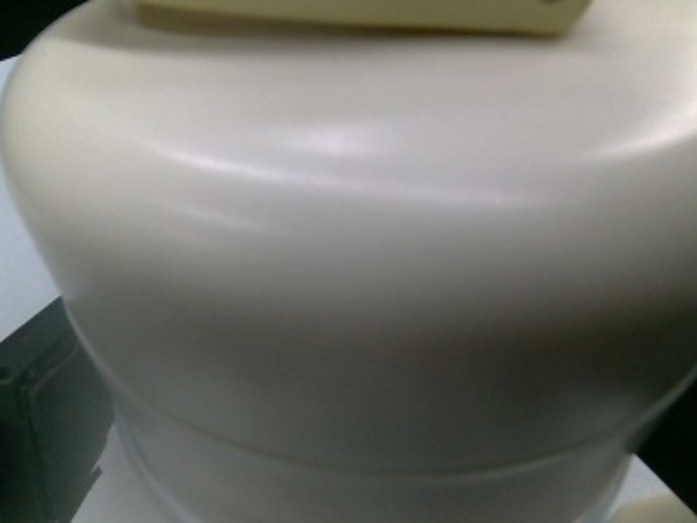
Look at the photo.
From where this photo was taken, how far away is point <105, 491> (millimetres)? 122 mm.
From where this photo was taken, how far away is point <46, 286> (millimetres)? 177 mm.
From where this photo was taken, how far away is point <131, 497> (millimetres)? 122 mm.
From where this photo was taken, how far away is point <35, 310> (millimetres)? 167 mm.
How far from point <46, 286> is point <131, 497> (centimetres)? 9.8 cm.
